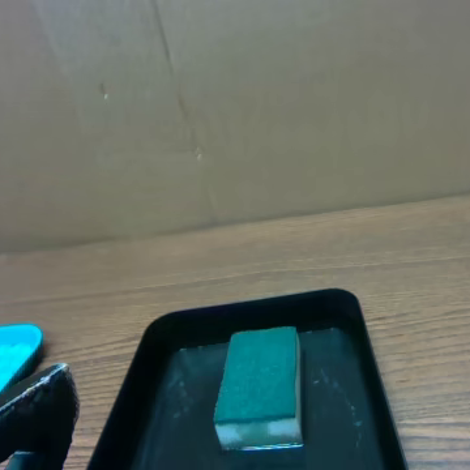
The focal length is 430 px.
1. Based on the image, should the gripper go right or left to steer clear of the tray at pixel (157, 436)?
Right
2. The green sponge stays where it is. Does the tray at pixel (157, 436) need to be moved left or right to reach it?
Right
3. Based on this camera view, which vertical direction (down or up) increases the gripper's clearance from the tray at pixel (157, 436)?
Up
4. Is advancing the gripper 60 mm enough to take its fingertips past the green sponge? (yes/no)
No
